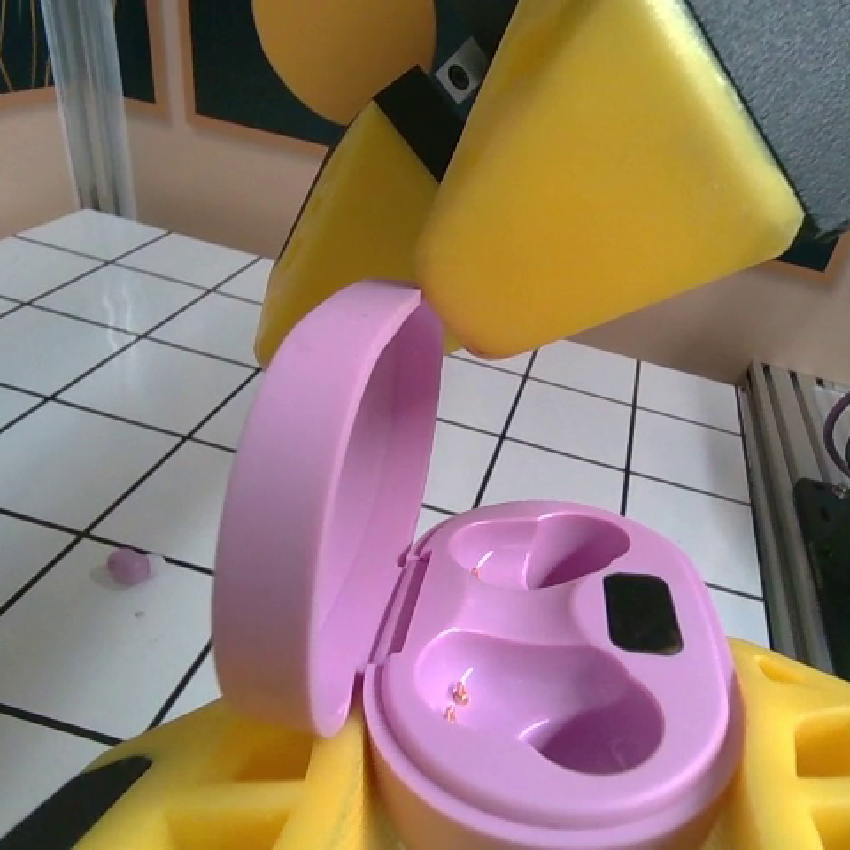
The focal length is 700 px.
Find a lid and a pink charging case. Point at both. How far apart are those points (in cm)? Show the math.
Lid: pixel (333, 452), depth ~ 5.6 cm
Pink charging case: pixel (535, 659), depth ~ 7.1 cm
Difference across the image ~ 2.7 cm
Depth difference = 7.1 - 5.6 = 1.5 cm
Distance = sqrt(difference across the image**2 + depth difference**2) = sqrt(2.7**2 + 1.5**2) = 3.1 cm
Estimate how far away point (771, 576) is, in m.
0.474
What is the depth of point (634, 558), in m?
0.089
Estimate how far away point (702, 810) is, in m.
0.061
